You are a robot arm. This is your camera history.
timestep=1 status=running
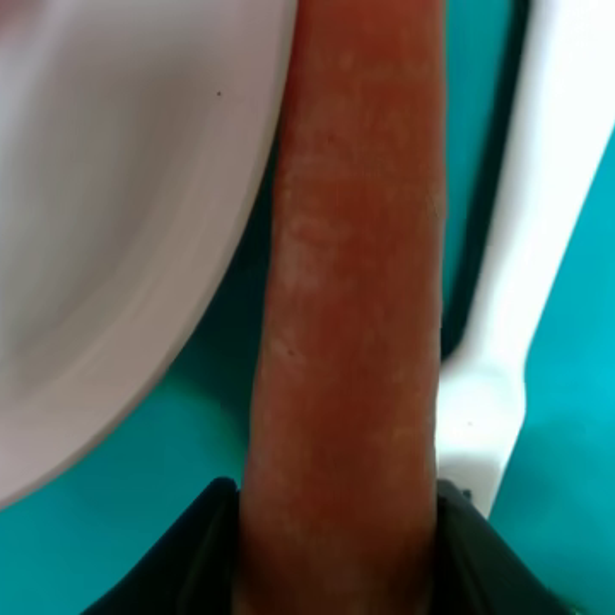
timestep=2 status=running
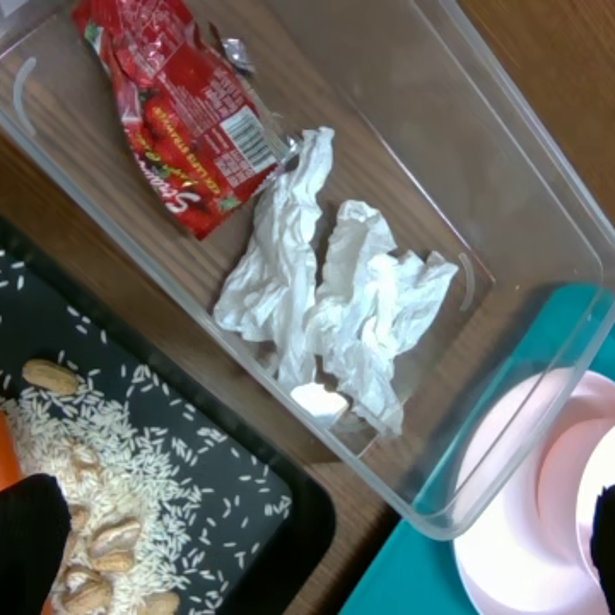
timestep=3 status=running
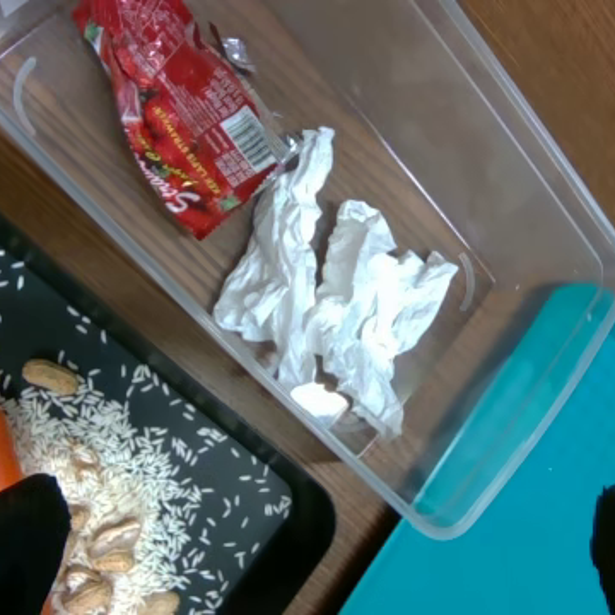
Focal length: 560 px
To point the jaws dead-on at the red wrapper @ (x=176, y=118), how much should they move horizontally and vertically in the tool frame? Left by 78 millimetres and up by 35 millimetres
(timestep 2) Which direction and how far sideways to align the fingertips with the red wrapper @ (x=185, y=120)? Left by 74 millimetres
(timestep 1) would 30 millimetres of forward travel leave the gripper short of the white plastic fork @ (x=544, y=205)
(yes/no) No
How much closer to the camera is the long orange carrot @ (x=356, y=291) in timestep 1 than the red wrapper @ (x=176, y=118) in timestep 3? 209 millimetres
